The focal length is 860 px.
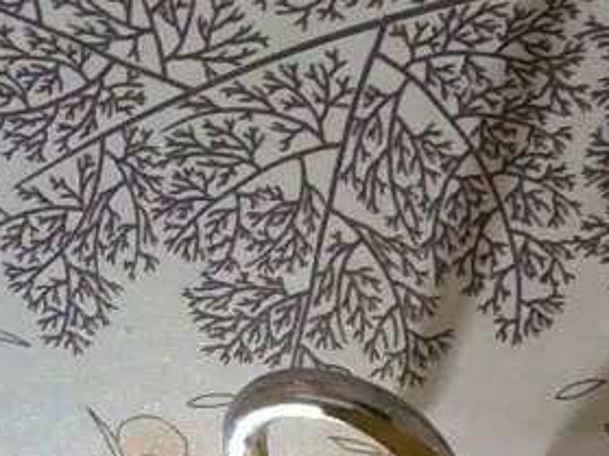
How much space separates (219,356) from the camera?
0.362 feet

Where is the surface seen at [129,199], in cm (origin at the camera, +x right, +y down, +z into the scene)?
(-2.1, -0.4, 10.6)

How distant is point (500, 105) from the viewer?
0.295 feet

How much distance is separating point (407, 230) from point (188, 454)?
0.044 metres

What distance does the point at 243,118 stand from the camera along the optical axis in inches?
3.89

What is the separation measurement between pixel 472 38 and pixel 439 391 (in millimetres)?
43

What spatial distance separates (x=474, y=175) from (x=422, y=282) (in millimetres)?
14

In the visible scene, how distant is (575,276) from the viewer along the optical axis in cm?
9.4

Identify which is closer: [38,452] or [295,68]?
[295,68]

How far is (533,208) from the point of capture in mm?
93

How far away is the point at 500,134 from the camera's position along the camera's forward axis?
0.091 meters

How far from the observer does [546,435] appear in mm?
101

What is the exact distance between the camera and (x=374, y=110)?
0.309 ft

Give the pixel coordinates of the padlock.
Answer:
(341,433)

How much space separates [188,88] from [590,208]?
47 millimetres

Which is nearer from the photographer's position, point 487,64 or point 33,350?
point 487,64

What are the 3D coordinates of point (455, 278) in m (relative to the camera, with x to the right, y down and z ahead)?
(0.018, 0.006, 0.098)
